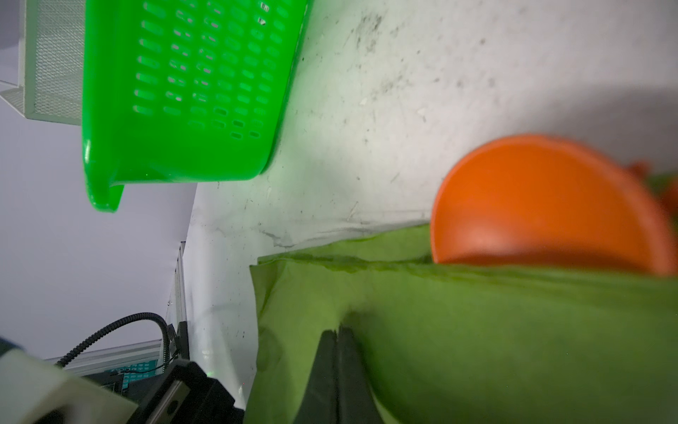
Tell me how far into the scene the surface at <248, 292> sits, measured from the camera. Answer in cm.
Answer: 19.7 cm
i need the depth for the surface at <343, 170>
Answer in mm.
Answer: 115 mm
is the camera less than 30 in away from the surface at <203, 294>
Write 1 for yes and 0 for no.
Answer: 1
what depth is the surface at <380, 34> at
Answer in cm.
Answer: 10.6 cm
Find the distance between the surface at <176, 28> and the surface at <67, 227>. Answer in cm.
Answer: 55.5 cm
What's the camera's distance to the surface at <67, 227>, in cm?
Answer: 45.0 cm
